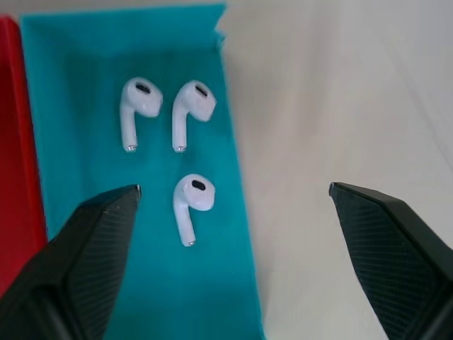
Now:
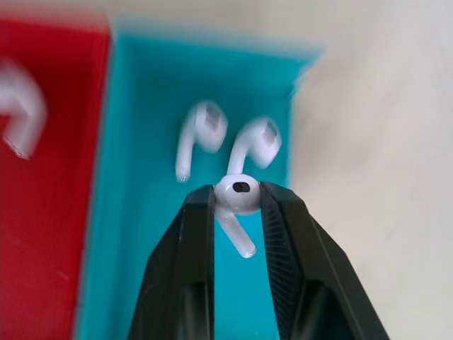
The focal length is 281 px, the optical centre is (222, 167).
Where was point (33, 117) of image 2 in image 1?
out of view
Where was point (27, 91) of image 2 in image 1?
out of view
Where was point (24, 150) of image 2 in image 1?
out of view
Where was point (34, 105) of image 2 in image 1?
out of view
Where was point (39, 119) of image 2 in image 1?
out of view
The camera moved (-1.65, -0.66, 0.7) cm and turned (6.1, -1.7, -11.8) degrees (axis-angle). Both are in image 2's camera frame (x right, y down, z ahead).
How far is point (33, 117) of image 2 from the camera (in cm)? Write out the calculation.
In image 1: out of view, so can't triangulate
Estimated depth ≈ 15.1 cm
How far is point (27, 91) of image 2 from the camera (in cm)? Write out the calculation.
In image 1: out of view, so can't triangulate
Estimated depth ≈ 15.1 cm
